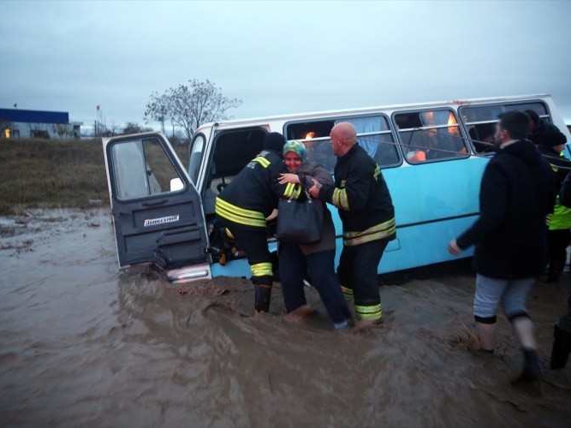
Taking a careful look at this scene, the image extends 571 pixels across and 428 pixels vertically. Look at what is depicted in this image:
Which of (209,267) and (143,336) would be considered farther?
(209,267)

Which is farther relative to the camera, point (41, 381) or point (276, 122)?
point (276, 122)

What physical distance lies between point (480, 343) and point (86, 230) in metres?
8.81

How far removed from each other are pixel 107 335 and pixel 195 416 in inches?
56.6

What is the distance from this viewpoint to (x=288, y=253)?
3.92m

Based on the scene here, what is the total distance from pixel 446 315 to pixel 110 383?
10.8 ft

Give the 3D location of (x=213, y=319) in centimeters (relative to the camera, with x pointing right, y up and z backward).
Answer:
(-63, -93, -381)

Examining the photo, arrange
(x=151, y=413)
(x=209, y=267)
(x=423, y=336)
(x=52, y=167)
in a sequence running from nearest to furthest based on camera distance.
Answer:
(x=151, y=413) → (x=423, y=336) → (x=209, y=267) → (x=52, y=167)

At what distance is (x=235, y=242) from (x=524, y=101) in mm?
4729

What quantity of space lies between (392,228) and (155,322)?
225cm

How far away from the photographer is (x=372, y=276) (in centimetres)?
380

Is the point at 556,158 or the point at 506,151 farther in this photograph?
the point at 556,158

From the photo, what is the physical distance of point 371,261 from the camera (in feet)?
12.5

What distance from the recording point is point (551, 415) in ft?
8.96

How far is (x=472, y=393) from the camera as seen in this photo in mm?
2893

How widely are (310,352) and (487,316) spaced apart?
4.40 feet

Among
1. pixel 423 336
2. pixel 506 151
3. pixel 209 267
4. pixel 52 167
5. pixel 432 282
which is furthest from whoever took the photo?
pixel 52 167

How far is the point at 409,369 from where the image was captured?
3112 mm

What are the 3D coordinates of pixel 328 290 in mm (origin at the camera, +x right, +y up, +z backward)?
(361, -649, -3705)

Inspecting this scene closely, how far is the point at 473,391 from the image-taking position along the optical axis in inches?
115

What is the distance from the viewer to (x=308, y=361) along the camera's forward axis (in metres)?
3.18

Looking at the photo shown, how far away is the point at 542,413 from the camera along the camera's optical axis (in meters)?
2.75

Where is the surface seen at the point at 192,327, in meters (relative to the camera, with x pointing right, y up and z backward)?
(-0.79, -0.96, -3.68)
